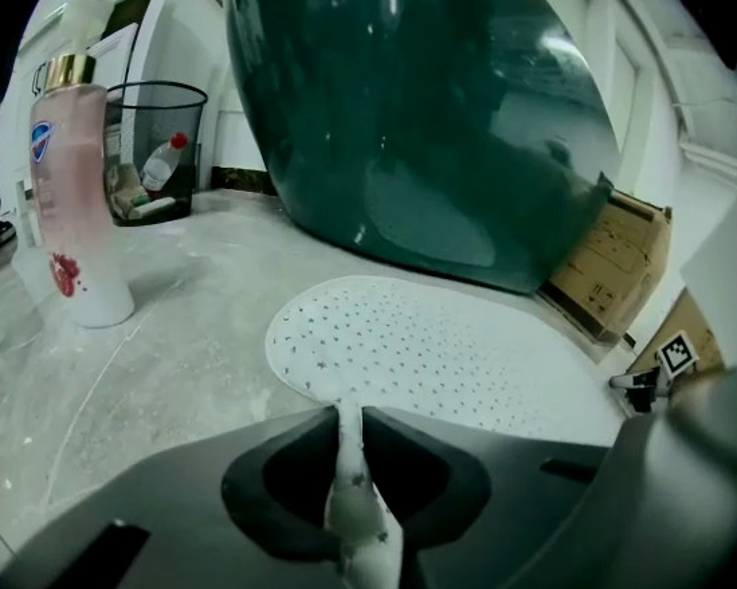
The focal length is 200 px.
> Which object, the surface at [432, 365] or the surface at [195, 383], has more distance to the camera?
the surface at [432, 365]
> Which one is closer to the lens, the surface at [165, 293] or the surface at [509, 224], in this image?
the surface at [165, 293]
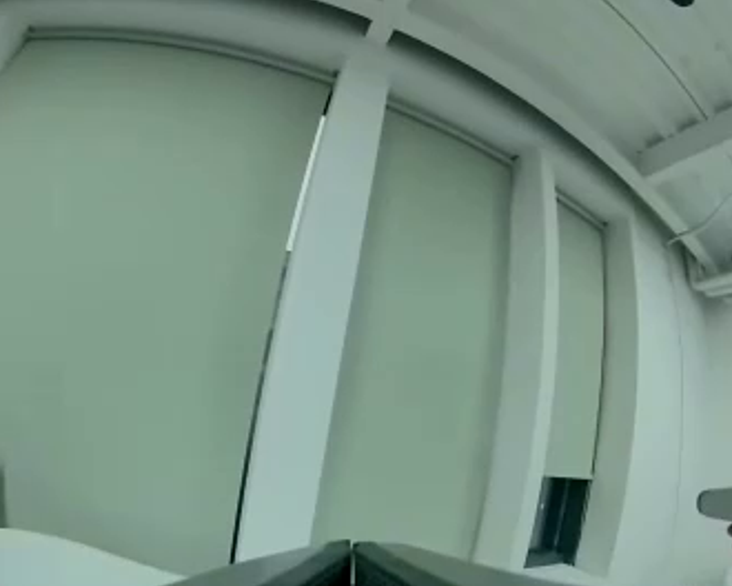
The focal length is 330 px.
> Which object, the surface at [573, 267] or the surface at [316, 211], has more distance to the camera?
the surface at [573, 267]
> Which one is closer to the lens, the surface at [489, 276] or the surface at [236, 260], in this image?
the surface at [236, 260]
